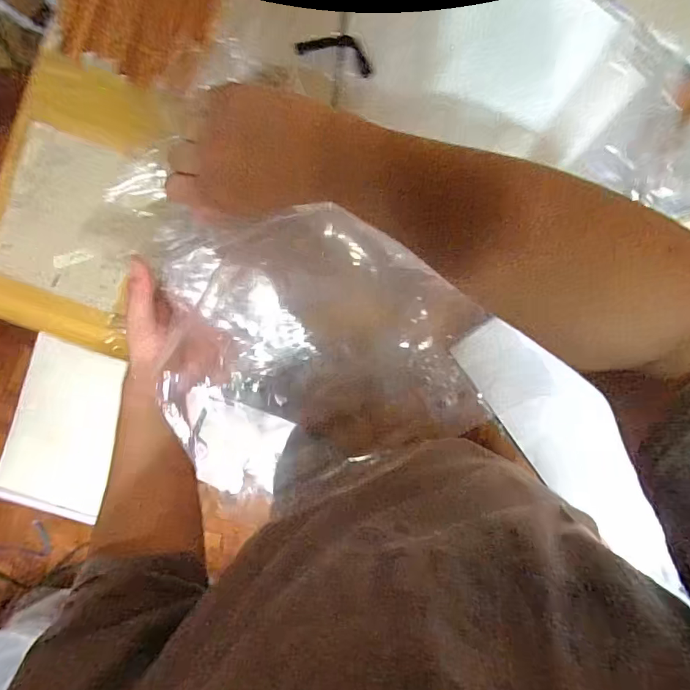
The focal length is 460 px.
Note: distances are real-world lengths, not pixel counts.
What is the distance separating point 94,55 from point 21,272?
0.224 meters

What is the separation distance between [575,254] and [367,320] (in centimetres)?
27.1

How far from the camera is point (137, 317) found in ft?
1.244

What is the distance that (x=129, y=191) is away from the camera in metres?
0.458

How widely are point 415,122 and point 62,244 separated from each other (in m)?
0.368

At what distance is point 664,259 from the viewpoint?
19.7cm

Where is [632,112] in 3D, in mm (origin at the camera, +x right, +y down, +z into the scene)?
(265, -213, 420)

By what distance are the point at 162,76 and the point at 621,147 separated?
0.451m

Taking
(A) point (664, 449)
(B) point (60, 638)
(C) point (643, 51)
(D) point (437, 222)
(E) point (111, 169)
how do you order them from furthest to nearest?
(E) point (111, 169) → (C) point (643, 51) → (B) point (60, 638) → (D) point (437, 222) → (A) point (664, 449)

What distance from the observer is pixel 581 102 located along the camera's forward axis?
0.408 meters

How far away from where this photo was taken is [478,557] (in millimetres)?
247

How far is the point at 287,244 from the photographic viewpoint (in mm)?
454

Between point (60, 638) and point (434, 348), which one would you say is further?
point (434, 348)

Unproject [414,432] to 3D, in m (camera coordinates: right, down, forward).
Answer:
(0.073, 0.092, 0.482)

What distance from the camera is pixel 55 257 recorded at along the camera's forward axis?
1.515ft

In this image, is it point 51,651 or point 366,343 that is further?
point 366,343

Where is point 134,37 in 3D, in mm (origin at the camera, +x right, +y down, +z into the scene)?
(-207, -302, 449)

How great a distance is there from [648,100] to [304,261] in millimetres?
356

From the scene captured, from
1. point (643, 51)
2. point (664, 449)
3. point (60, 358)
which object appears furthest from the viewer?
point (60, 358)

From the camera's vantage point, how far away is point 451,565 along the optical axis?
0.244 meters

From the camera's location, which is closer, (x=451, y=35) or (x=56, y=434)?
(x=451, y=35)

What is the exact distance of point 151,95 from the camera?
18.28 inches

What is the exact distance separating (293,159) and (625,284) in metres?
0.226
